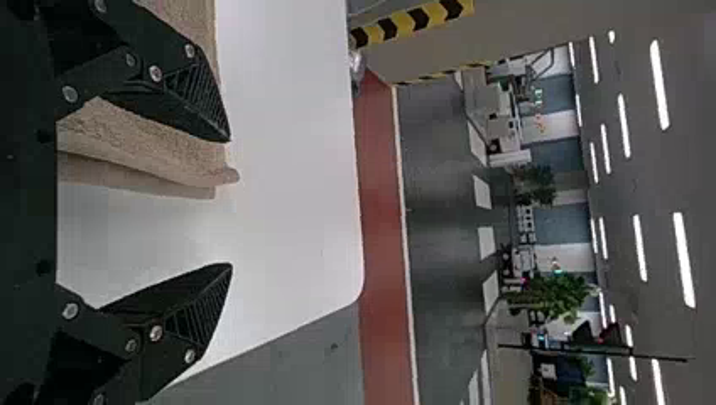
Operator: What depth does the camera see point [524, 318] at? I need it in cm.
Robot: 864.6
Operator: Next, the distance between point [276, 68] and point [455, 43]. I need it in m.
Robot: 2.233
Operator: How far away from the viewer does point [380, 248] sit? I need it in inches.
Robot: 100.8
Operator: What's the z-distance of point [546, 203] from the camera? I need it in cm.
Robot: 1365.2
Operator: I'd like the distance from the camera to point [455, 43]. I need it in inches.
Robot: 90.6
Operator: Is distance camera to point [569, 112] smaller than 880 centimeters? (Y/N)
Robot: N
